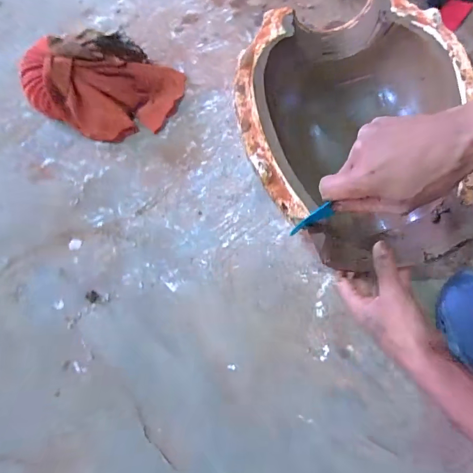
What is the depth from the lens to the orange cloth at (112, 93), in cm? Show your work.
Edges: (27, 50), (166, 122)
Physical span across the line of sight ≈ 25.6 cm
Apparent span = √((166 − 27)² + (122 − 50)²) = 157 px
Focal length ≈ 350 px
Distance = focal length × physical span ÷ apparent span = 350 × 25.6 ÷ 157 = 57.1 cm
